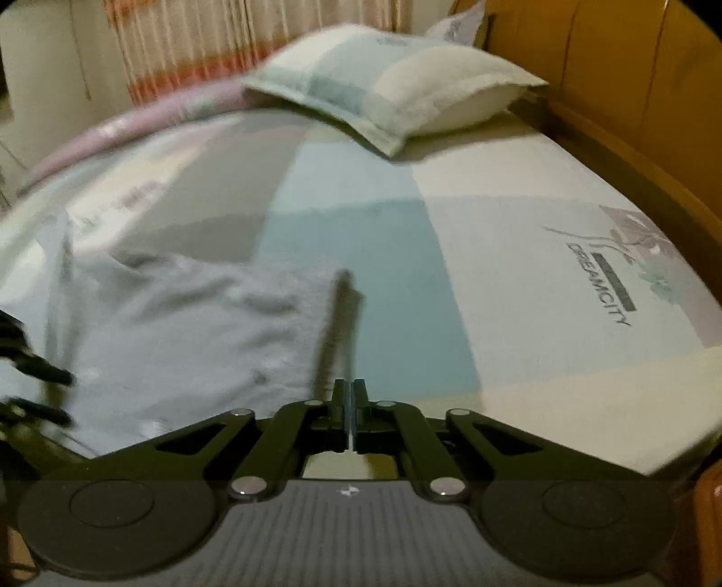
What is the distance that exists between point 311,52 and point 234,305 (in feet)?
2.254

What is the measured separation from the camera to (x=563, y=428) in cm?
16.2

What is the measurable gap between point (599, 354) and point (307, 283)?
0.216 m

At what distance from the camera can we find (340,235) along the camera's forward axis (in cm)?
31.7

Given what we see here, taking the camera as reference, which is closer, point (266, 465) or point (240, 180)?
point (266, 465)

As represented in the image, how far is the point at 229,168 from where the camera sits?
1.632 feet

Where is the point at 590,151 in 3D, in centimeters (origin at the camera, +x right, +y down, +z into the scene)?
(40.0, -26.5, 41.2)

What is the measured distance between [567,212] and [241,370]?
368mm

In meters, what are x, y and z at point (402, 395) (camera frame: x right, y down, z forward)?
(0.030, 0.050, 0.194)

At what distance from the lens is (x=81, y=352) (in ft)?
0.785

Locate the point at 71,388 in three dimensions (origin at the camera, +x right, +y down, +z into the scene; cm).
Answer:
(-24.4, 6.8, 21.2)

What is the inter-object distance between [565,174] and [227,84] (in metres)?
0.985

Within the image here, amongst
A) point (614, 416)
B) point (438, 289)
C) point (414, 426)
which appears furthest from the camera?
point (438, 289)

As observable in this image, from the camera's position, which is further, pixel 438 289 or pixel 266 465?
pixel 438 289

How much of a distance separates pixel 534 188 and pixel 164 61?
112.45 inches

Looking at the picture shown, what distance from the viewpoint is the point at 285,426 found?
83 millimetres

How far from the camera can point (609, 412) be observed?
0.161 metres

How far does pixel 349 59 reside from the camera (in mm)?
513

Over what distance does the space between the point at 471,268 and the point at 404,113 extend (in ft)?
0.966

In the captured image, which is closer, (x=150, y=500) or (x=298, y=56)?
(x=150, y=500)

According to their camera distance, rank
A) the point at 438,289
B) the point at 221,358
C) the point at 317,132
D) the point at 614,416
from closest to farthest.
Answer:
the point at 614,416 < the point at 221,358 < the point at 438,289 < the point at 317,132

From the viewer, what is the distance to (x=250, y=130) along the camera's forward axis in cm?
65.7

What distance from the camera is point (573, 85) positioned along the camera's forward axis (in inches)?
16.90
